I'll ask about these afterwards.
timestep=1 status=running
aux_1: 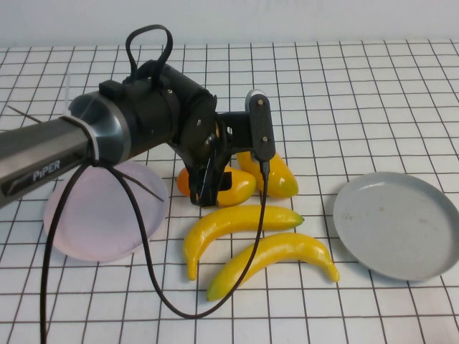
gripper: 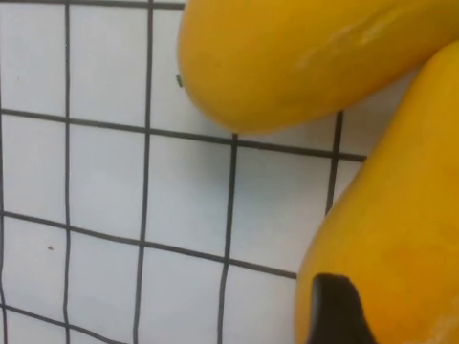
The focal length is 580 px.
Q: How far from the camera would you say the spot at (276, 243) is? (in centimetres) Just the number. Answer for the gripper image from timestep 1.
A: 23.3
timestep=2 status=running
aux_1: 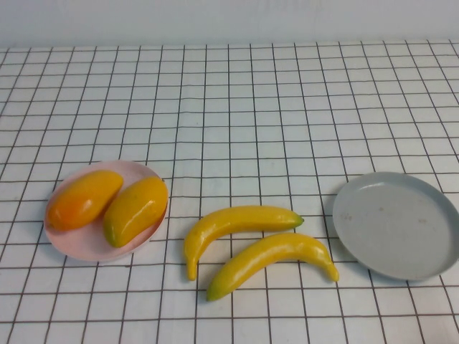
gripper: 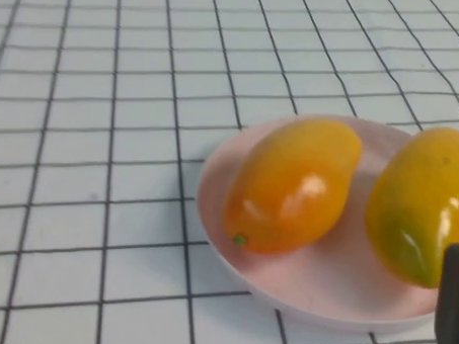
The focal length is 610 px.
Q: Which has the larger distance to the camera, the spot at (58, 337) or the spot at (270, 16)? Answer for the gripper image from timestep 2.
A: spot at (270, 16)
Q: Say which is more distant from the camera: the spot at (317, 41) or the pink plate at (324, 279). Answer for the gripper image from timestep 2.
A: spot at (317, 41)
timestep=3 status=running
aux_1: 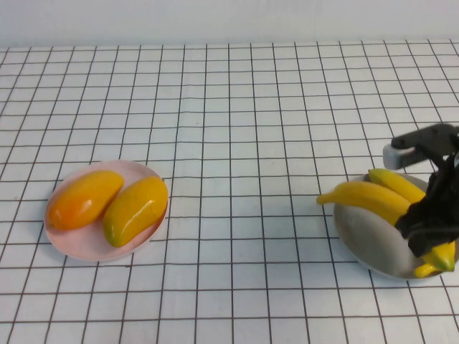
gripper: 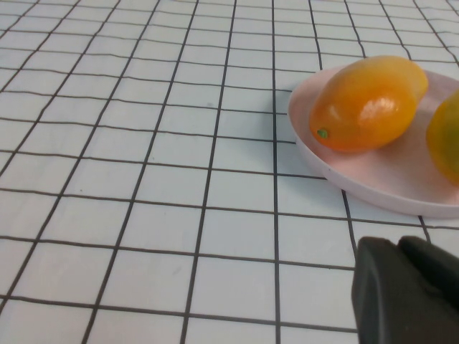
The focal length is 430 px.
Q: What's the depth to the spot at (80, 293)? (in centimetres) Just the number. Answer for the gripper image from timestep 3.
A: 24.2
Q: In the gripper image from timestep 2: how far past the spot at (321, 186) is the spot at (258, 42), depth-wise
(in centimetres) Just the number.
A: 22.1
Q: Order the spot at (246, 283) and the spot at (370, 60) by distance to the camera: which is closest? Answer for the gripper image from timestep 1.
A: spot at (370, 60)
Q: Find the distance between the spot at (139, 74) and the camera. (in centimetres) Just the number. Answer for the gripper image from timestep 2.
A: 51.8
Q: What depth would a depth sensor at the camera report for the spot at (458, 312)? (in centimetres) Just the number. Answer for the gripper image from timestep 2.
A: 9.0
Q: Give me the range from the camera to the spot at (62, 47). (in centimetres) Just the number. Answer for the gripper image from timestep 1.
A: 26.2
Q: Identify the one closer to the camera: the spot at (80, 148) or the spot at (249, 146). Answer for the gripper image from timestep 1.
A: spot at (249, 146)
